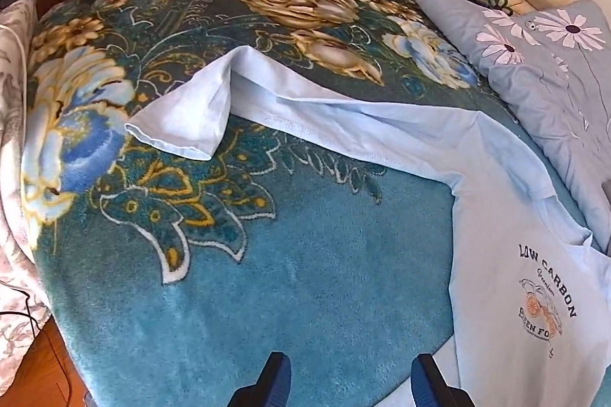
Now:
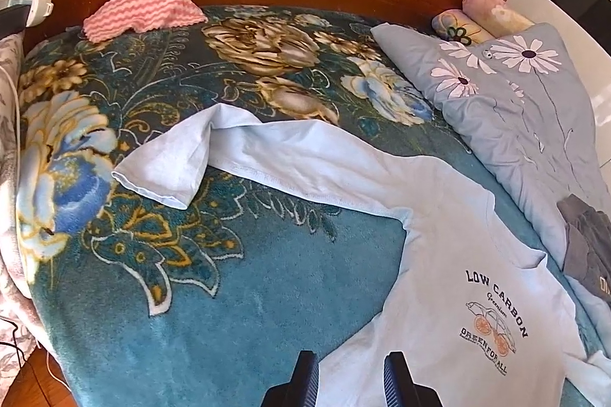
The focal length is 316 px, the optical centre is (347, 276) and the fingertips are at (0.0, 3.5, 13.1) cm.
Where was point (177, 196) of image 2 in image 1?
[199, 146]
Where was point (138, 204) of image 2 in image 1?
[155, 158]
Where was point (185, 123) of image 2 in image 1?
[207, 68]
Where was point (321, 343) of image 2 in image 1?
[361, 319]
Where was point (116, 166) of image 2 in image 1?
[131, 118]
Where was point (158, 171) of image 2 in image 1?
[176, 121]
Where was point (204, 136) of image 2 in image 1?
[224, 77]
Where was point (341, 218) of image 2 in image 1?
[387, 178]
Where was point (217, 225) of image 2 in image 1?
[246, 181]
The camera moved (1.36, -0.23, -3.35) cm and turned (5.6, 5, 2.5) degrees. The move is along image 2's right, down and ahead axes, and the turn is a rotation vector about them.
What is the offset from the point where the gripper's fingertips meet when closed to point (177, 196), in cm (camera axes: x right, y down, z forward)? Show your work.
In image 1: (199, 146)
Lens distortion: too large to triangulate
Depth ≈ 22.3 cm
Right of the camera ≈ -13.7 cm
Down from the camera ≈ -6.5 cm
From the fingertips = (right, down, depth) − fingertips = (-13.7, -6.5, 22.3) − (0.0, 3.5, 13.1) = (-13.7, -10.0, 9.2) cm
Would the fingertips close on that exact spot? no
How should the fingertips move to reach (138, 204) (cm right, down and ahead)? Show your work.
In image 1: (155, 158)
Lens distortion: too large to triangulate
Depth ≈ 21.5 cm
Right of the camera ≈ -17.2 cm
Down from the camera ≈ -6.0 cm
From the fingertips = (right, down, depth) − fingertips = (-17.2, -6.0, 21.5) − (0.0, 3.5, 13.1) = (-17.2, -9.5, 8.4) cm
Would the fingertips close on that exact spot? no
